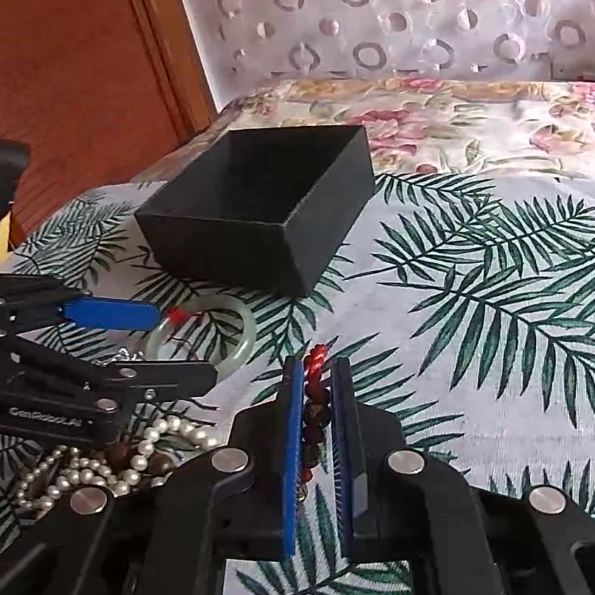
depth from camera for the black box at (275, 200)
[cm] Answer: Estimated at 37.4 cm.
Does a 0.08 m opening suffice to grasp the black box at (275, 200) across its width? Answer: No
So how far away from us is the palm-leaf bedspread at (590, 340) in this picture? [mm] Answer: Depth: 199 mm.
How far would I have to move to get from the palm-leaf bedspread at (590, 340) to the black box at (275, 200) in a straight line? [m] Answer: Around 0.263 m, point to point.
